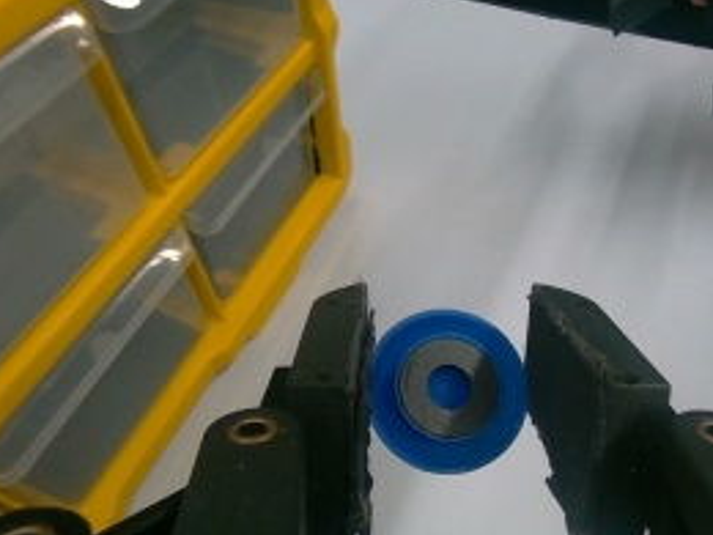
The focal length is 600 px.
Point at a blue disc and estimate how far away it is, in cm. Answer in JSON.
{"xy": [448, 393], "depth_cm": 8.8}
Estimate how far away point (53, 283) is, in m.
0.208
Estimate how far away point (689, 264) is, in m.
0.369
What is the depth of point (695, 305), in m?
0.352
